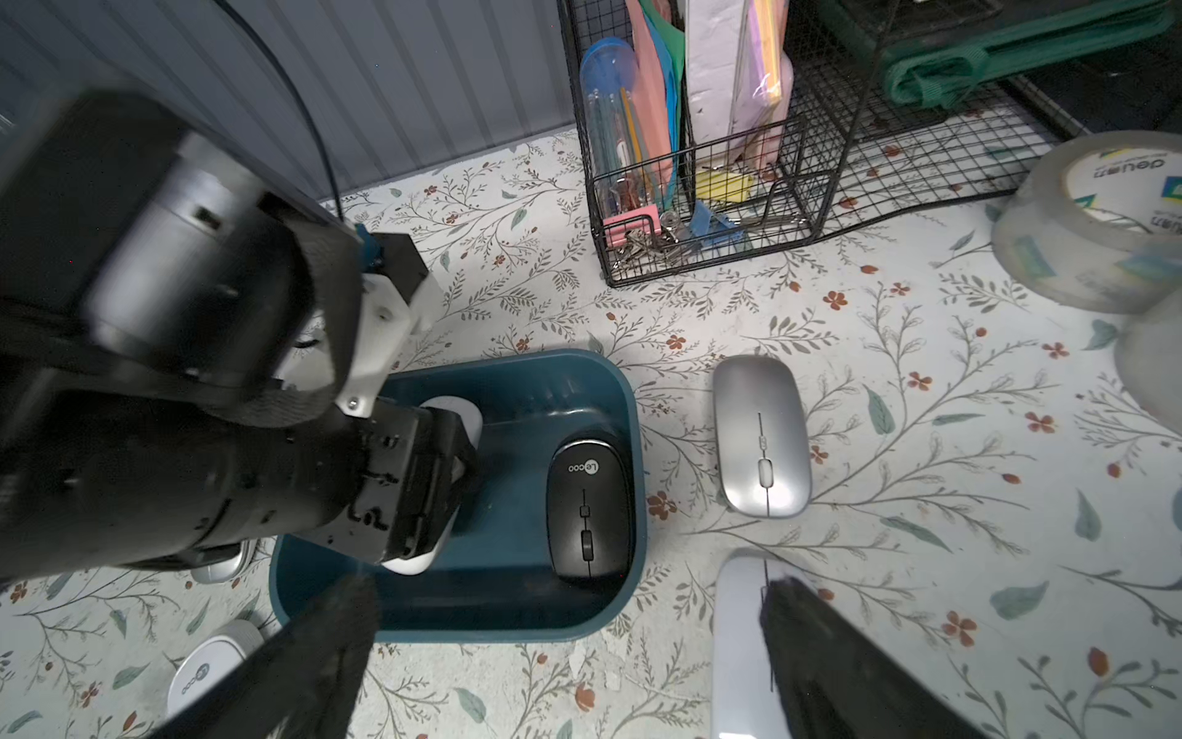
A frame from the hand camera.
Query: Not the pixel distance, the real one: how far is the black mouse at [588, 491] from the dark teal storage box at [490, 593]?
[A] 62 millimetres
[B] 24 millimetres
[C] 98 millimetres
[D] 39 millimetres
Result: [C]
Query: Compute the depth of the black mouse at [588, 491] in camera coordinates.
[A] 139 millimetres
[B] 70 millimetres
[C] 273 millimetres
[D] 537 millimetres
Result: [C]
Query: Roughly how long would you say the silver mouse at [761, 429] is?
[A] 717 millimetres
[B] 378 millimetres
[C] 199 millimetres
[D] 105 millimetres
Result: [D]
